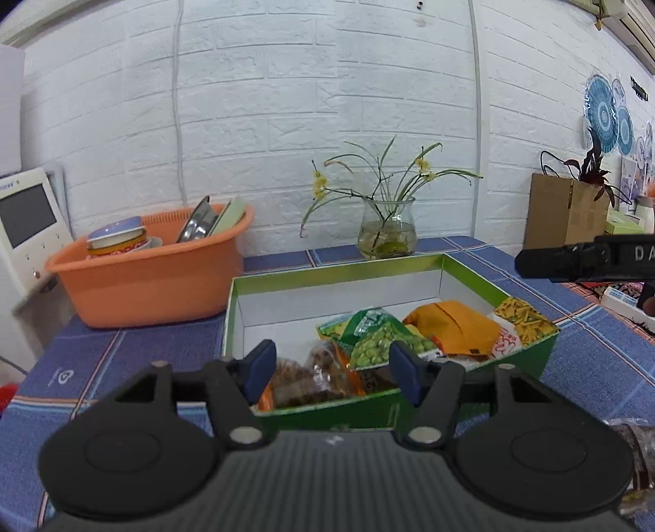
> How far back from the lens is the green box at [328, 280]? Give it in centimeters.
The green box at [328, 280] appears at a camera distance of 36.2 centimeters.
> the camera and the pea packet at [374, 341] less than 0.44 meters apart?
Yep.
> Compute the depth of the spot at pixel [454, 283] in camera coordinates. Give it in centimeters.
The camera is separated from the spot at pixel [454, 283] by 37.8 centimeters.
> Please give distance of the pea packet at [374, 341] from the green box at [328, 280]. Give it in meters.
A string stretched from the pea packet at [374, 341] to the green box at [328, 280] would measure 0.160 meters.
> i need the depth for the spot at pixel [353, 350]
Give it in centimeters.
The spot at pixel [353, 350] is at a depth of 21.1 centimeters.
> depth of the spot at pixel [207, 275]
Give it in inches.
The spot at pixel [207, 275] appears at a camera distance of 13.6 inches.
